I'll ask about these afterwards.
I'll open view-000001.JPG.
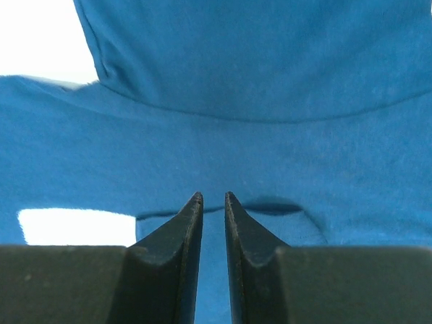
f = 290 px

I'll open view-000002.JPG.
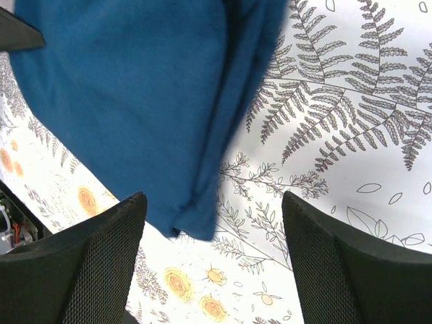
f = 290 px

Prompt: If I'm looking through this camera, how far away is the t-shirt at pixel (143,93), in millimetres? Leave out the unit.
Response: 188

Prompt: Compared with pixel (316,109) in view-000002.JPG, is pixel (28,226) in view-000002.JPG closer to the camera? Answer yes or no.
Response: No.

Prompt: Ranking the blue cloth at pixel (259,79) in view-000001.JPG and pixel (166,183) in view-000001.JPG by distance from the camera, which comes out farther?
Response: pixel (166,183) in view-000001.JPG

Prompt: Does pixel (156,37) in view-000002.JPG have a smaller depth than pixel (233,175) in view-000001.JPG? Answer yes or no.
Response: Yes.

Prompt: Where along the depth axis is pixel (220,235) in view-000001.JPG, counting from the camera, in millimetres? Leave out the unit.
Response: 237

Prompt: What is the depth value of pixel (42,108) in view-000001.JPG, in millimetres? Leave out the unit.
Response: 200

